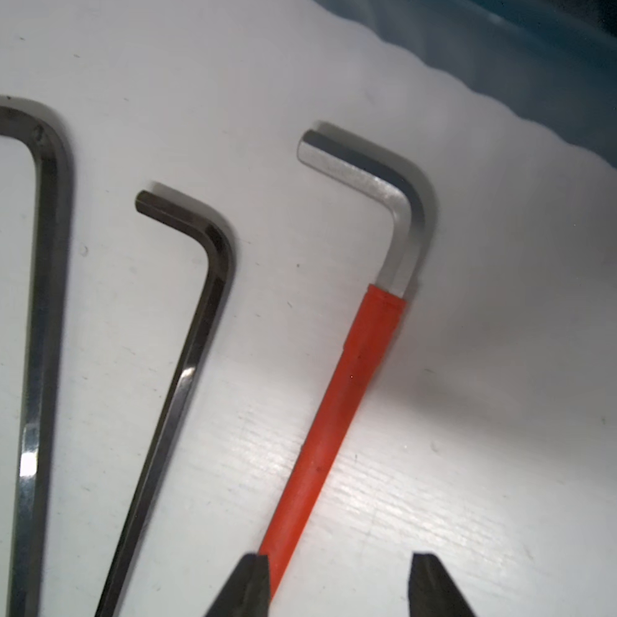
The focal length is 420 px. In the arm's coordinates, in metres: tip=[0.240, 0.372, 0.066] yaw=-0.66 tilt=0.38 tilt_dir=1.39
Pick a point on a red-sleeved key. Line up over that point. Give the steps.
Red-sleeved key: at (337, 406)
Spot straight below the gripper: (362, 463)
Gap right in the picture ~ -0.008 m
Gap up in the picture ~ 0.022 m
Picture right, in the arm's axes = (cos(yaw), sin(yaw)) = (cos(-0.66), sin(-0.66)) = (0.790, -0.613)
Picture up, in the arm's axes = (-sin(yaw), cos(yaw)) = (0.613, 0.790)
Move = gap right * picture right + gap up * picture up = -0.008 * (0.790, -0.613) + 0.022 * (0.613, 0.790) = (0.007, 0.022) m
Goal = tip + move = (0.240, 0.372) + (0.007, 0.022) = (0.247, 0.394) m
Length of the move = sqrt(0.007**2 + 0.022**2) = 0.023 m
Lined up before moving (within 0.02 m)? 0.023 >= 0.02, so no
